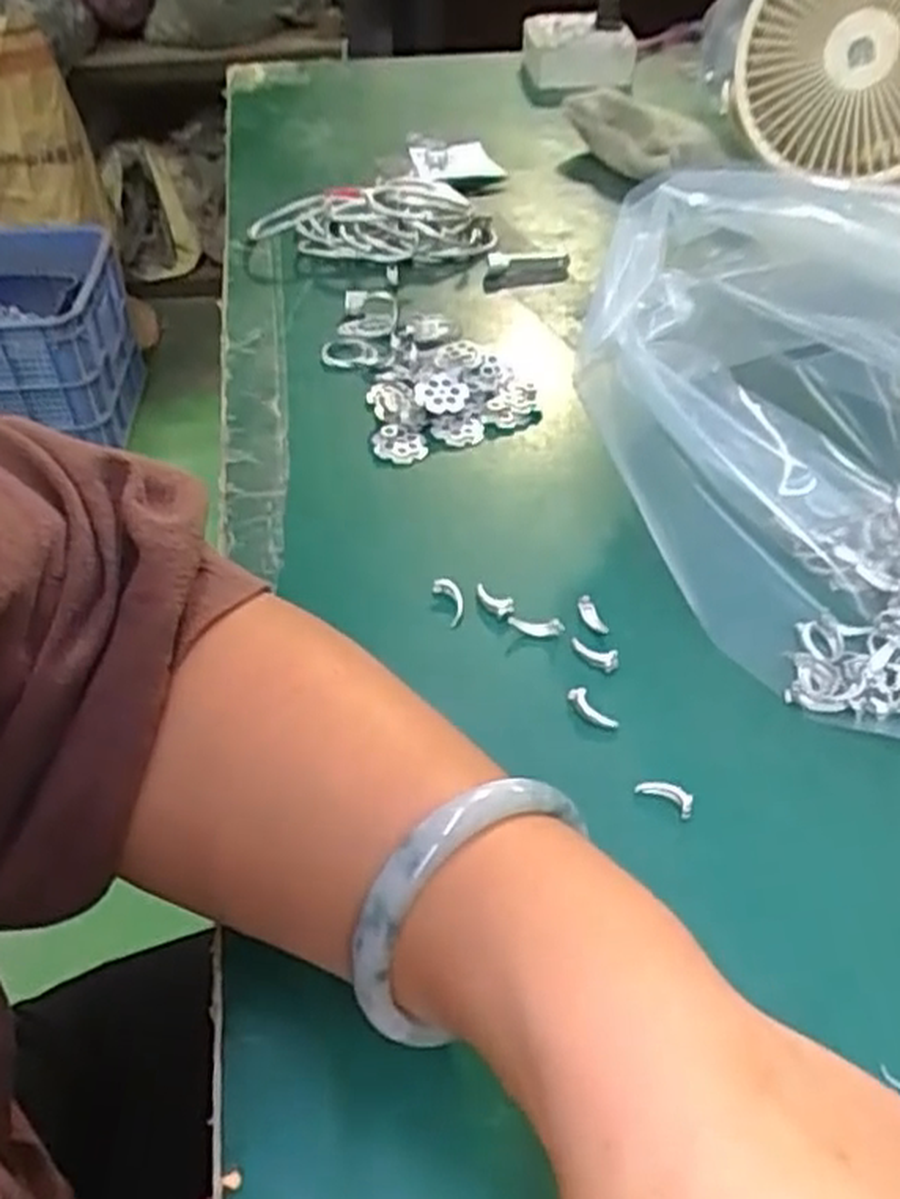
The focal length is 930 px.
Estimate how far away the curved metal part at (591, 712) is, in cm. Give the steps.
Endpoints: (570, 689), (610, 731)
Physical size ≈ 2.1 cm
Apparent size = √((610 - 570)² + (731 - 689)²) = 58 px
Depth = focal length · physical size / apparent size = 930 · 2.1 / 58 = 33.7 cm
